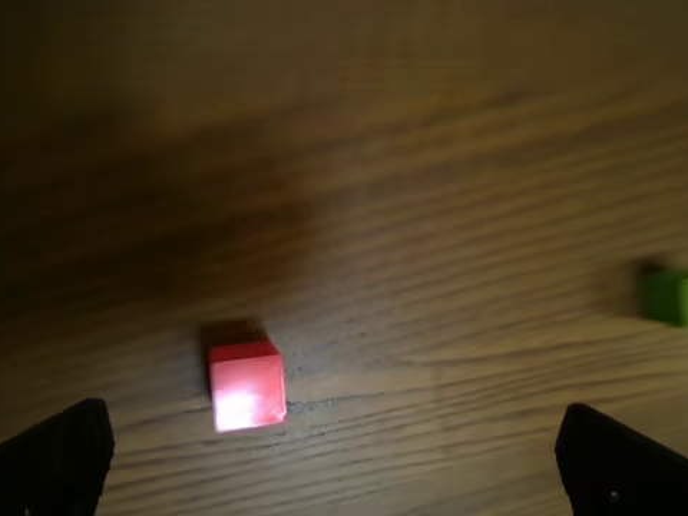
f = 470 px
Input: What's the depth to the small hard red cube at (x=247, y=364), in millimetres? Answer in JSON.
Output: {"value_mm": 169}
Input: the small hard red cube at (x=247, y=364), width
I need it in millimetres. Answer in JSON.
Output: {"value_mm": 25}
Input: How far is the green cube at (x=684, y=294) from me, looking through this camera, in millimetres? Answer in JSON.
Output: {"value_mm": 228}
